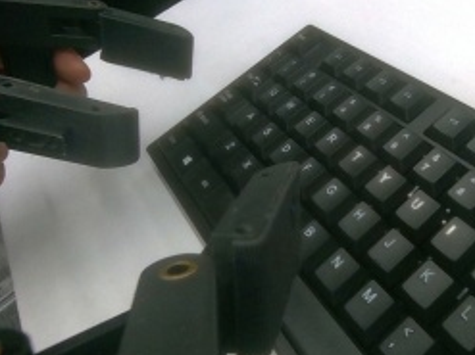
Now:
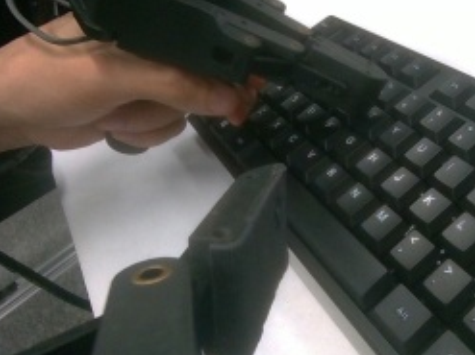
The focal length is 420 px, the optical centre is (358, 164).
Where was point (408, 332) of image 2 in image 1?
out of view
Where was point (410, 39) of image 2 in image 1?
[400, 52]
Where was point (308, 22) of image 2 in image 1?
[286, 28]
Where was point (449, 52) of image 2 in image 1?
[444, 70]
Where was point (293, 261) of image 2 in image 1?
hidden
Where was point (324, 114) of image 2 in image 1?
[300, 151]
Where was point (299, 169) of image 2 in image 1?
hidden
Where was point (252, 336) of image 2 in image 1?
on the gripper
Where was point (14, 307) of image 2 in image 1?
out of view
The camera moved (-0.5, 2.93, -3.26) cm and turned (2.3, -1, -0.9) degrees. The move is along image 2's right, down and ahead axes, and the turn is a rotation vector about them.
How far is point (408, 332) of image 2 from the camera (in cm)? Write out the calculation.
Same point in image 1: out of view, so can't triangulate
Depth by eye ≈ 14.4 cm
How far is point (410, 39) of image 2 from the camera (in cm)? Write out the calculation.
Same point in image 1: (400, 52)
Lens distortion: small
Without the rotation = (400, 52) rotated by (-2.3, 1, 0.9) degrees = (409, 70)
Disparity in y = 70 − 39 = 31 px
Pixels from centre = 70 − 164 = -94 px
Depth = (focal length × move down − pixels from centre × move ahead) / disparity = (420 × 2.93 − (-94) × (-3.26)) / 31 = (1230.6 − 306.44) / 31 = 924.16 / 31 = 29.8 cm
